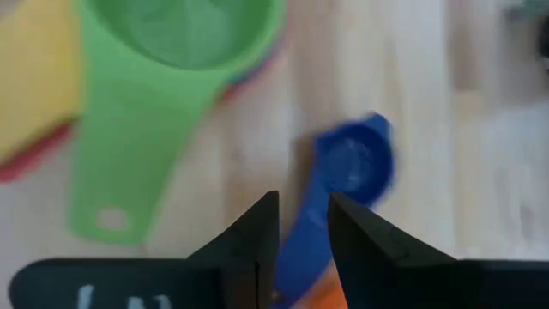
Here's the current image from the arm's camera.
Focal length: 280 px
<question>What's the approach-axis offset to the small dark blue cup at (344, 185) from the fingertips? Measure in inches. A rough figure will do. Just the number.</question>
<answer>2</answer>
<question>how far left or right do the fingers have to go to be in line with the small dark blue cup at (344, 185)
Measure in inches. A rough figure will do. Just the number. Use signs: + is right.</question>
<answer>1</answer>
